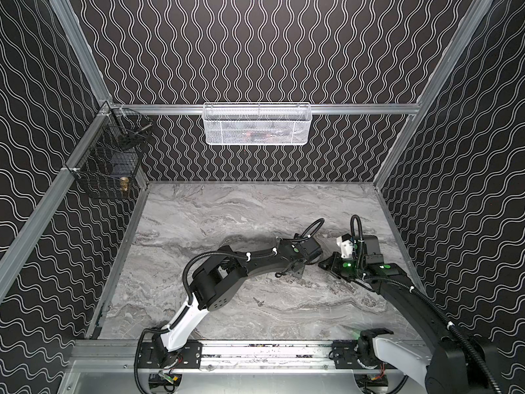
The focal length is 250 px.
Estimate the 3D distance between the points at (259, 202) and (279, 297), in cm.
44.7
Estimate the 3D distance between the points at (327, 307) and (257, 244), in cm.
34.3
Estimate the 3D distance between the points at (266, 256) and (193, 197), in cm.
66.3
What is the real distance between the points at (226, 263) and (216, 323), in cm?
35.7
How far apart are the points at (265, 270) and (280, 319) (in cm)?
32.5
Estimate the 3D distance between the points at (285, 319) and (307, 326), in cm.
7.2
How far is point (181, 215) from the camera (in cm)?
110.5
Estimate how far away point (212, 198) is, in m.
1.16
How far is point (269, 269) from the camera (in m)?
0.62
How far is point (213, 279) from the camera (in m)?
0.55
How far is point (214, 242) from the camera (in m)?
1.01
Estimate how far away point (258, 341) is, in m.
0.79
